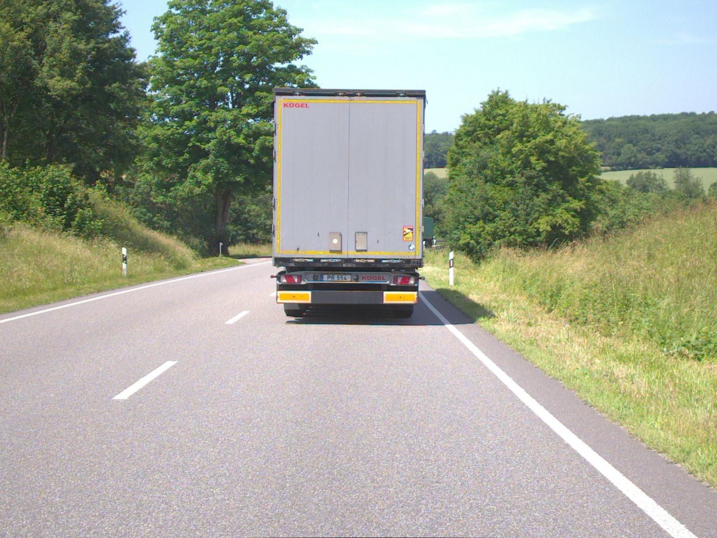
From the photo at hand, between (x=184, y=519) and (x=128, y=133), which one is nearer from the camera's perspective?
(x=184, y=519)

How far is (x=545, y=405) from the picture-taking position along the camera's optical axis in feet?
45.7

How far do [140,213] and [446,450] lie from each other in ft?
227

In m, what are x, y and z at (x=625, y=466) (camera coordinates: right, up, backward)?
(1.79, -1.31, -10.28)

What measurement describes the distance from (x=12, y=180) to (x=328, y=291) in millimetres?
33373

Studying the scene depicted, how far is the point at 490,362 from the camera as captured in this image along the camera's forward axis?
18.6m

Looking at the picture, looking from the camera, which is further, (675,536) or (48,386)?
(48,386)

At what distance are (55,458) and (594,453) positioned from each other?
376cm

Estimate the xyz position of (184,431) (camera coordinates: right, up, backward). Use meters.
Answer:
(-1.34, -1.24, -11.87)

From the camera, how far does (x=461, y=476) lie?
9764 millimetres

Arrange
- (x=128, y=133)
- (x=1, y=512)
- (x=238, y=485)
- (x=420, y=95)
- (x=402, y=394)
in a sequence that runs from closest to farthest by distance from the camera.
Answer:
(x=1, y=512)
(x=238, y=485)
(x=402, y=394)
(x=420, y=95)
(x=128, y=133)

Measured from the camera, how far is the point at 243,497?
29.2 ft

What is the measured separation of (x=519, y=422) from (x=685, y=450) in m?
2.26

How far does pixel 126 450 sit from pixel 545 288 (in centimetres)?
2586

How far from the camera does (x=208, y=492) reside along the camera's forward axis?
910 cm

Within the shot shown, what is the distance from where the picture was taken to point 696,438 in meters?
11.1

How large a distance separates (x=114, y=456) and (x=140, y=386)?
15.4ft

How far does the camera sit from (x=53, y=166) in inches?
2539

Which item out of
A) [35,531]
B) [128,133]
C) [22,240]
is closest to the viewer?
[35,531]

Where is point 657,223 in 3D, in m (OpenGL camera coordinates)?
(8.17, 1.23, -41.96)

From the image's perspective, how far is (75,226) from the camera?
62709mm

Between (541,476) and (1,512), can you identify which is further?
(541,476)

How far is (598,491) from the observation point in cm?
922
